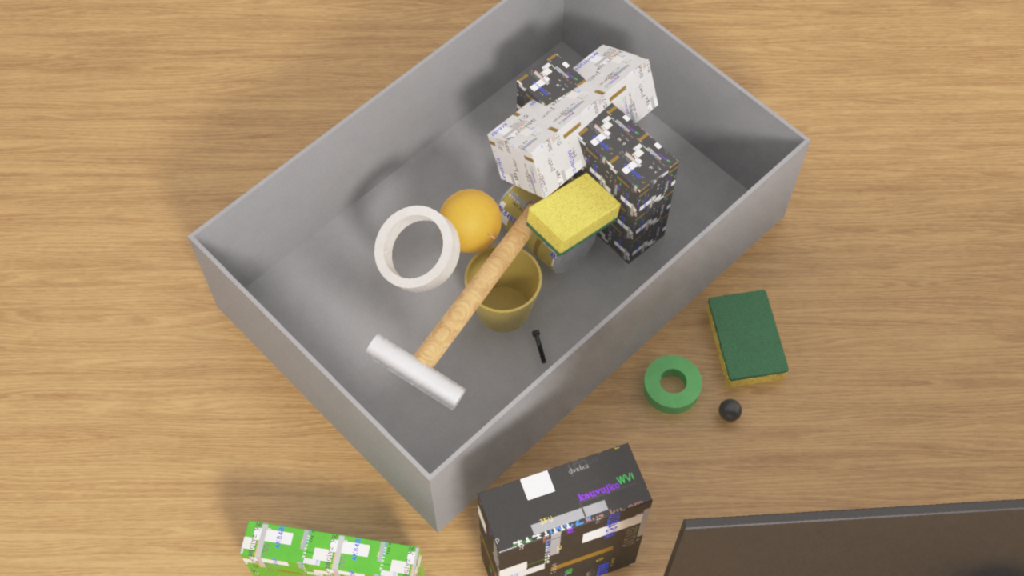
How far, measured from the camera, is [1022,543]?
108.6 centimetres

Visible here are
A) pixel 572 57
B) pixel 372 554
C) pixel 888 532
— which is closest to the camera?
pixel 888 532

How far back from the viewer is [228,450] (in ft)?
5.019

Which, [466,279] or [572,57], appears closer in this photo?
[466,279]

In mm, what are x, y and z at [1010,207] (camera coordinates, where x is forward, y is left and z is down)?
(1688, -638, -103)

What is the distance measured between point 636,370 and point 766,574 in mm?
486

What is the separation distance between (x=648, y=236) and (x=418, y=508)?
0.439m

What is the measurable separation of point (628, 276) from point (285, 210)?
42.7 centimetres

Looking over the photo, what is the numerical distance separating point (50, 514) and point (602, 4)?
90.5 centimetres

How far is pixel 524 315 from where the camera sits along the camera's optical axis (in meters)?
1.565

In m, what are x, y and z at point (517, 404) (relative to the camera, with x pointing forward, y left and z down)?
(1.378, -0.005, 0.122)

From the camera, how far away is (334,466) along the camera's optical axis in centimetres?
152.1

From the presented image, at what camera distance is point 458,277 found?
1.636 meters

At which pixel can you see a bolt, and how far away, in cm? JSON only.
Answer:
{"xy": [539, 345], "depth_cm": 158.3}

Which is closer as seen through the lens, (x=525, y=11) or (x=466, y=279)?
(x=466, y=279)

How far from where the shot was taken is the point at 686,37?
71.62 inches

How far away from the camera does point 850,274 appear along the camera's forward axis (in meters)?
1.642

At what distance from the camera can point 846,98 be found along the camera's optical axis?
1770 millimetres
